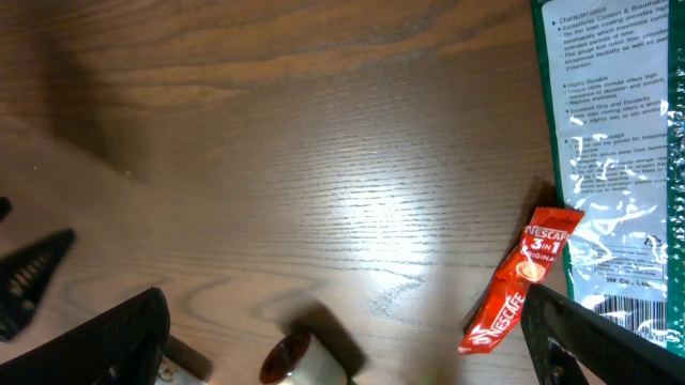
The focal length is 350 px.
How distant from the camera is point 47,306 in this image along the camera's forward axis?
19.86 inches

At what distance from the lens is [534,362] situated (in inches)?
3.47

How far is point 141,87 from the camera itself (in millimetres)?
298

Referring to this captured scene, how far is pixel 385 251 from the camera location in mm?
294

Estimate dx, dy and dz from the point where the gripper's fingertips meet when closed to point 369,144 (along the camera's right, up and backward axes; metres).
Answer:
(0.023, 0.069, -0.165)

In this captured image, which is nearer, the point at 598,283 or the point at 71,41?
the point at 598,283

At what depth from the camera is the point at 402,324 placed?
0.32 meters

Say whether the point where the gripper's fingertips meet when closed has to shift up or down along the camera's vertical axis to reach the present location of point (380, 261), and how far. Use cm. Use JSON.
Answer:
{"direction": "down", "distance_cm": 2.6}

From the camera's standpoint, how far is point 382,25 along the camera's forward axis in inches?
8.80

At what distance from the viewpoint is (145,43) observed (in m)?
0.28

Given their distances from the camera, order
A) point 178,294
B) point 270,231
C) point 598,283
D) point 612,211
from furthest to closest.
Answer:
point 178,294 → point 270,231 → point 598,283 → point 612,211

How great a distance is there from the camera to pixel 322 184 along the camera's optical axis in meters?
0.28

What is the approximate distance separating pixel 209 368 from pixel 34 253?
0.877 feet

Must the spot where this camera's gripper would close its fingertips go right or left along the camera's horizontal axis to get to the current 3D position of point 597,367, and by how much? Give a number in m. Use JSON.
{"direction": "right", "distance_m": 0.051}

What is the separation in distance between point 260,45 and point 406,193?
15.4cm

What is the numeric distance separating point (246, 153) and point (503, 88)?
0.20 meters

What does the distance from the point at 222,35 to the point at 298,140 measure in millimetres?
95

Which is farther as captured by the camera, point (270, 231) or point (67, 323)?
point (67, 323)

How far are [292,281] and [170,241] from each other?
0.462 feet

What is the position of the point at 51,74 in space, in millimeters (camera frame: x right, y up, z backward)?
(-269, 109, -322)

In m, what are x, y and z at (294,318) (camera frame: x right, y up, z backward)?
(-0.046, -0.132, -0.359)

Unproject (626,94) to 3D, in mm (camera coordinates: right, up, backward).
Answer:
(155, 52, -185)

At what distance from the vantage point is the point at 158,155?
0.32m

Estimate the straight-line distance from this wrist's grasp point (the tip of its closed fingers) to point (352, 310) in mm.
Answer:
251

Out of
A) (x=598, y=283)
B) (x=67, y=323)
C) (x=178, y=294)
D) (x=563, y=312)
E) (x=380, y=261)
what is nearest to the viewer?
(x=563, y=312)

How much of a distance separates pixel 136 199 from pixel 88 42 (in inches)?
5.91
